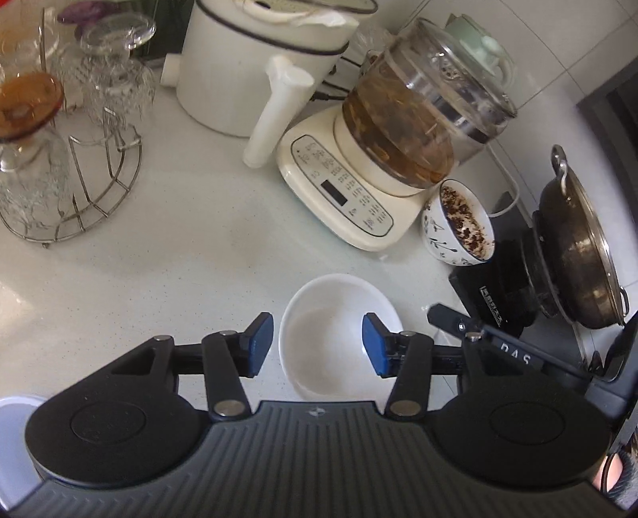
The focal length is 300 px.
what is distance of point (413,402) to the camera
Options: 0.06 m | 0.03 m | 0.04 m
0.06 m
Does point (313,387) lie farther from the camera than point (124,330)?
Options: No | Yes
Yes
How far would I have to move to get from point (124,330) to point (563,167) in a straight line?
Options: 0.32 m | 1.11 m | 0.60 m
0.60 m
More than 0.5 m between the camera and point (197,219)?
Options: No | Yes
No
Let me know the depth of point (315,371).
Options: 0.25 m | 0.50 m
0.25 m
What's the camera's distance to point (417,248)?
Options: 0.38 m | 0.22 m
0.38 m
